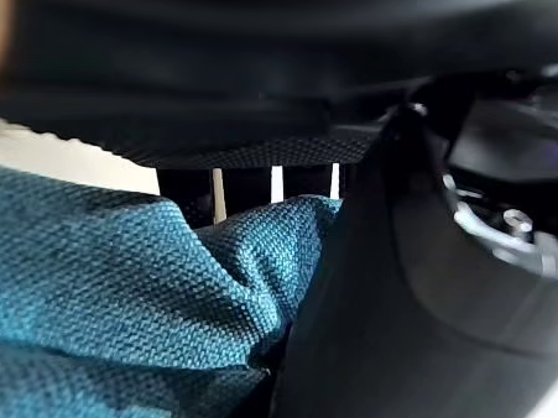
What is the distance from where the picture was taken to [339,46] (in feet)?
0.206

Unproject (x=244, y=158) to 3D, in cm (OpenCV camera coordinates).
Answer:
(-0.8, -1.2, 8.9)

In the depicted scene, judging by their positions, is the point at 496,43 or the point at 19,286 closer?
the point at 496,43

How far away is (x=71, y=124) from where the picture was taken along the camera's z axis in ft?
0.258

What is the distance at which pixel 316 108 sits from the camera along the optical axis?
0.252 feet

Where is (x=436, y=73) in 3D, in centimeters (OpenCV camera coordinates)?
(2.9, -2.5, 6.9)

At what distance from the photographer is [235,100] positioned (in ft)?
0.224

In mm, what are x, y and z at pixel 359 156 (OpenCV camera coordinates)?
(18, -12, 85)

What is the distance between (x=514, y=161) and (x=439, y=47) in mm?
22

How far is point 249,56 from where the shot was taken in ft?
0.208

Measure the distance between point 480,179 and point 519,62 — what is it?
0.021 metres

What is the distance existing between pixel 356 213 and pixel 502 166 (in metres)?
0.027

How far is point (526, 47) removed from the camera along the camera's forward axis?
62 millimetres

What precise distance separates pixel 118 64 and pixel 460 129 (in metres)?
0.060

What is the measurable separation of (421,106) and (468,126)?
11 mm

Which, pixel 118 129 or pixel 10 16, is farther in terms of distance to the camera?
pixel 118 129

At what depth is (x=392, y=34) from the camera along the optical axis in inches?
2.37

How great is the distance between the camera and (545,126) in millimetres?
62

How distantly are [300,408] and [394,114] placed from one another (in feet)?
0.195

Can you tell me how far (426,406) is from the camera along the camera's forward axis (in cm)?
6.7
